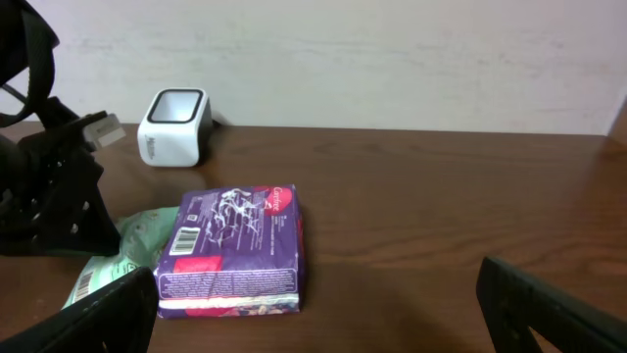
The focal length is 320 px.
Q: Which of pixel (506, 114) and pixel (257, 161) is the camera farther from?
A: pixel (506, 114)
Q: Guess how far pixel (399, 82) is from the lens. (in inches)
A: 21.9
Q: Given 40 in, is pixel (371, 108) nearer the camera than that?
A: yes
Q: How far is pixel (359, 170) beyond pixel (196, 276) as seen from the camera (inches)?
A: 9.2
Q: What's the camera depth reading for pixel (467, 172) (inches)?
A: 18.5
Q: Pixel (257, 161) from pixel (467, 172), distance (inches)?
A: 12.5
